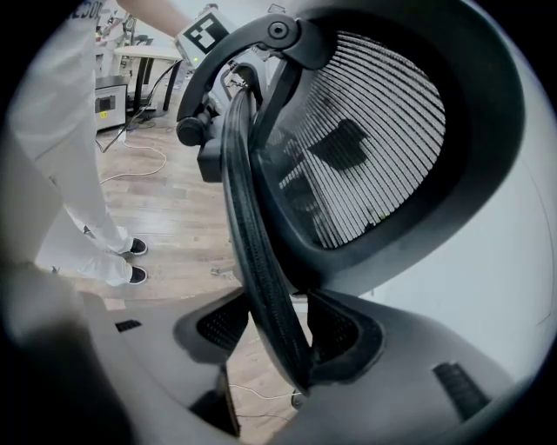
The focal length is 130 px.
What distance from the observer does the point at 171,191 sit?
79.3 centimetres

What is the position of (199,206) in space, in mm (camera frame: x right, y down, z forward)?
(-597, -117, 898)

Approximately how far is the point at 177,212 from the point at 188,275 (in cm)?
43.6

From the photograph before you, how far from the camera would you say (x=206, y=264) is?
790 mm

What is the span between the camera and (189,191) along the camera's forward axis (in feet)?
2.911

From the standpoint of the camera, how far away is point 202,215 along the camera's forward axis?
887 mm

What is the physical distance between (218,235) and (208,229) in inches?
3.24

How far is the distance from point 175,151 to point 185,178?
13.48 inches

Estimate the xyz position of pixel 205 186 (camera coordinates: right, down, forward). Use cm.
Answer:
(-61.1, -29.7, 99.3)

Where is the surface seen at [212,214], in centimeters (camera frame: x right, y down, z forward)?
(-50.9, -5.9, 94.5)

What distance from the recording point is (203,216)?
88.9 cm

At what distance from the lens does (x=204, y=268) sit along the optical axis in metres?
0.768

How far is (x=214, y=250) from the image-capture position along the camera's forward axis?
852 mm

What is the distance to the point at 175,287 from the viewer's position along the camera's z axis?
0.599 metres

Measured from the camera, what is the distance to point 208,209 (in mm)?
936

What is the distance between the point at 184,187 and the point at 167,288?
2.396 feet

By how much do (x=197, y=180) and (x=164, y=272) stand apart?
29.24 inches

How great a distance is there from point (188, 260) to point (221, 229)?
323 millimetres
